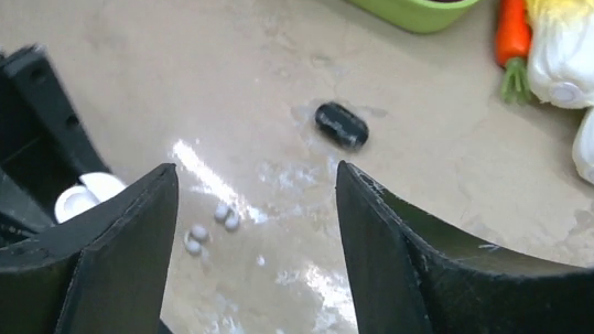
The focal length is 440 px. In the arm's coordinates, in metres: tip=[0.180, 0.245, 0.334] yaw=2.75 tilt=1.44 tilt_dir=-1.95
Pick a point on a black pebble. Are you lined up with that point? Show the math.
Black pebble: at (335, 121)
Going straight down, the gripper lands at: (279, 315)
Error right in the image: about 0.068 m
Error up in the image: about 0.198 m
Image right, in the arm's axes = (cos(yaw), sin(yaw)) = (cos(2.75), sin(2.75)) = (-0.924, 0.382)
Image up, in the arm's axes = (-sin(yaw), cos(yaw)) = (-0.382, -0.924)
Move = error right * image right + error up * image up = 0.068 * (-0.924, 0.382) + 0.198 * (-0.382, -0.924) = (-0.138, -0.157) m
New position = tip + move = (0.180, 0.245) + (-0.138, -0.157) = (0.042, 0.088) m
Length of the move = sqrt((-0.138)^2 + (-0.157)^2) = 0.209 m
Lined up (within 0.02 m)? 0.209 >= 0.02, so no
